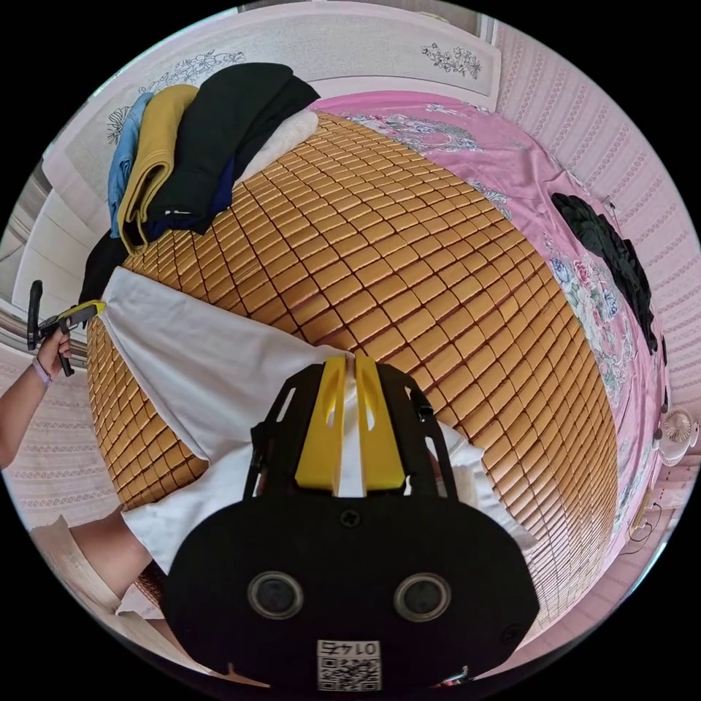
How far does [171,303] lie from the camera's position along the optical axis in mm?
206

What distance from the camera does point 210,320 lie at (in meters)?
0.201
